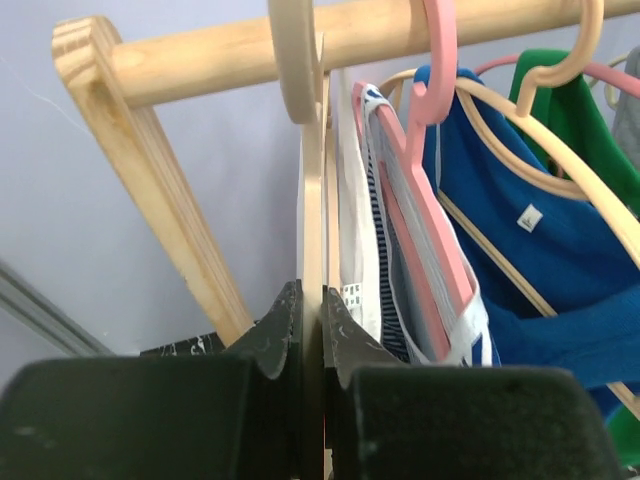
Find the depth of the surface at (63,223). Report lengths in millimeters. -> Roughly 468 millimeters.
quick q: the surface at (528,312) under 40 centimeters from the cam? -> yep
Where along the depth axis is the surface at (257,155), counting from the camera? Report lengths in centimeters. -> About 46.1 centimeters.
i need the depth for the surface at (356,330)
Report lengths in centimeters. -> Estimated at 9.7 centimeters.
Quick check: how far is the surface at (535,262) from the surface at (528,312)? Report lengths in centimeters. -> Around 4.0 centimeters.
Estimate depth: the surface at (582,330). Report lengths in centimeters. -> It's roughly 22.4 centimeters from the lens.
